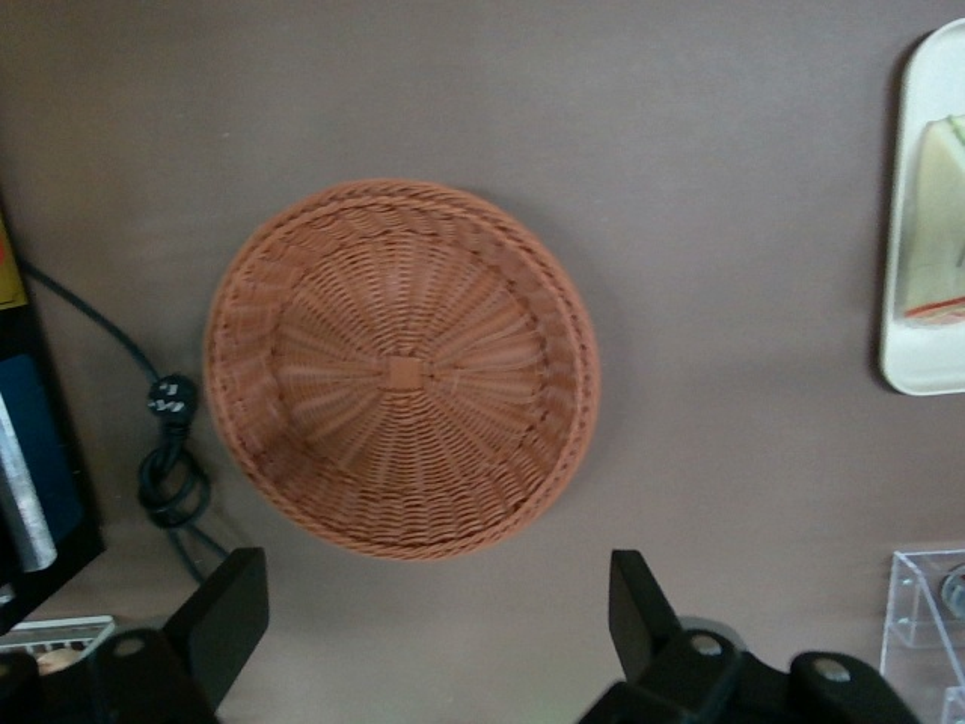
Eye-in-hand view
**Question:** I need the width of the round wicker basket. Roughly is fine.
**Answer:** ~11 inches

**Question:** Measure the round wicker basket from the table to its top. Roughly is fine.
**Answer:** ~2 inches

